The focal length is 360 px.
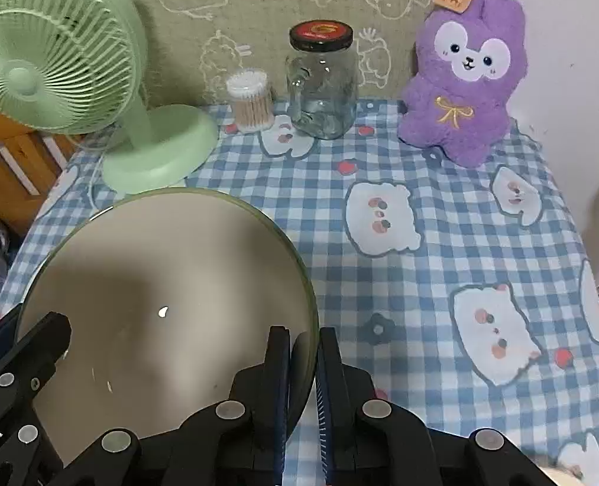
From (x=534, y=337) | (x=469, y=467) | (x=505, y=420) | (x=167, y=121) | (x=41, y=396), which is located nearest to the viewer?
(x=469, y=467)

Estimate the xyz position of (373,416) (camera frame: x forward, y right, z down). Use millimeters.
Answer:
(74, 17, 39)

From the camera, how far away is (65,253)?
0.449 feet

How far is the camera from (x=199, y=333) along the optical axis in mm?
157

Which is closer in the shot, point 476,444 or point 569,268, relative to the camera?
point 476,444

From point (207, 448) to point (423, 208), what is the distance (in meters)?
0.35

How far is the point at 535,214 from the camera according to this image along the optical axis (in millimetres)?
352

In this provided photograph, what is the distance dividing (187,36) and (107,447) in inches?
19.75

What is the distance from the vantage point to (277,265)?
0.13 metres

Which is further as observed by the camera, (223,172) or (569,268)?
(223,172)

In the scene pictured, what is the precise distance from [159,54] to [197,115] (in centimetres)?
11.4

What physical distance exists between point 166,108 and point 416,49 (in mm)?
356

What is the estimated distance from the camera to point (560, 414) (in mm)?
236

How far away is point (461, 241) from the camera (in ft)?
1.15

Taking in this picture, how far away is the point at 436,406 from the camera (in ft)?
0.85

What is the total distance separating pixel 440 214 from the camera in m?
0.37

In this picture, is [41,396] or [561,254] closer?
[41,396]

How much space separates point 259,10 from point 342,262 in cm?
33.0

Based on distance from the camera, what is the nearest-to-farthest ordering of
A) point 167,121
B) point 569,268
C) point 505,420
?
point 505,420
point 569,268
point 167,121

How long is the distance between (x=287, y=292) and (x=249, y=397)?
0.04 metres

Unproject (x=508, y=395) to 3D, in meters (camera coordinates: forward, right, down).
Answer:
(0.256, 0.180, 0.131)

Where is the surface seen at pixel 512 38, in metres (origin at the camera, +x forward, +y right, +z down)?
(0.311, 0.240, -0.231)

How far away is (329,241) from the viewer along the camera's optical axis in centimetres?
36.1
